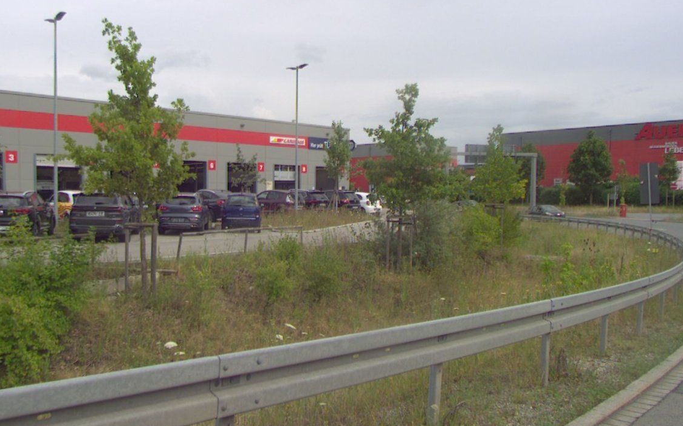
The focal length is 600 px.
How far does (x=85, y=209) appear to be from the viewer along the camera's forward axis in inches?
727

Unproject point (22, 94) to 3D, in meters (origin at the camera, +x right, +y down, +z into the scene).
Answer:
(-18.99, -6.88, 33.65)

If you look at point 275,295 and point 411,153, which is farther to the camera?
point 411,153

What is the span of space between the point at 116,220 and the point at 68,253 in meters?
8.31

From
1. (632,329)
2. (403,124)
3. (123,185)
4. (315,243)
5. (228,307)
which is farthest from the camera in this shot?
(403,124)

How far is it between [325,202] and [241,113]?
47.9 feet

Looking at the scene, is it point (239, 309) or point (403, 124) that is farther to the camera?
point (403, 124)

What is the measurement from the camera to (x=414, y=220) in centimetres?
2001

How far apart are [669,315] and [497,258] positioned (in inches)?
631

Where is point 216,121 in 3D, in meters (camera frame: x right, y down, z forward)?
(-9.44, -6.72, 44.72)

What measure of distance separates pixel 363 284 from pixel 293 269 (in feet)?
9.04

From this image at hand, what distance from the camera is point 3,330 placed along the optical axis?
30.9 feet

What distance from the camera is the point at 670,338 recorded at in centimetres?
874

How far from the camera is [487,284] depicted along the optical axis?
22.3 m

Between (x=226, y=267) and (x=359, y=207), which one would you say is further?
(x=359, y=207)

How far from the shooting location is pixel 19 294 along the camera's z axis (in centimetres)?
1037

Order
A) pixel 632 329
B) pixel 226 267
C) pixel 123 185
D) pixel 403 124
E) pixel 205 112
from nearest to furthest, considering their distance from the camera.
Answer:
pixel 632 329, pixel 123 185, pixel 226 267, pixel 403 124, pixel 205 112

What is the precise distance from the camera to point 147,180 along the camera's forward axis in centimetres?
1241

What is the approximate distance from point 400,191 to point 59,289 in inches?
455

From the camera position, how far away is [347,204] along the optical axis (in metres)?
34.6

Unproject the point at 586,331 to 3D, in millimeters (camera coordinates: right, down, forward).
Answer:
(3262, 1555, 8801)

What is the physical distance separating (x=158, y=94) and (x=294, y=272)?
5.72 m

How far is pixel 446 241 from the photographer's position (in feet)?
72.8
